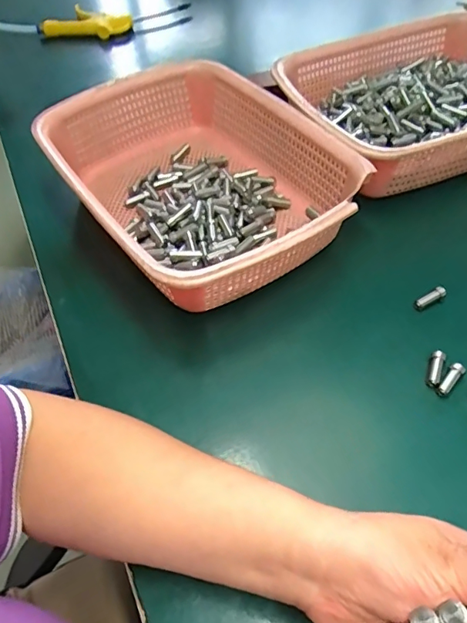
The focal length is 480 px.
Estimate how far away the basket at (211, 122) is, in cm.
45.2
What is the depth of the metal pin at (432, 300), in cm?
39.4
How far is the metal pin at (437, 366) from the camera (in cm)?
35.3
